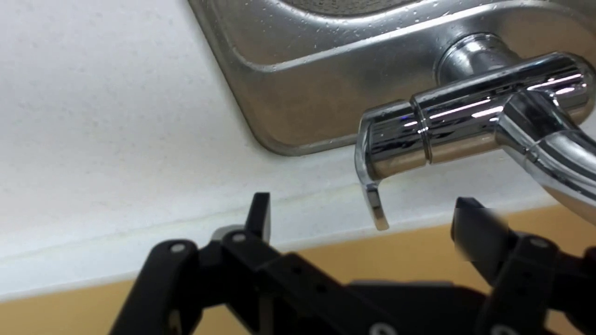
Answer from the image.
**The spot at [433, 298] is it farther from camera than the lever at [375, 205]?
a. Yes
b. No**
b.

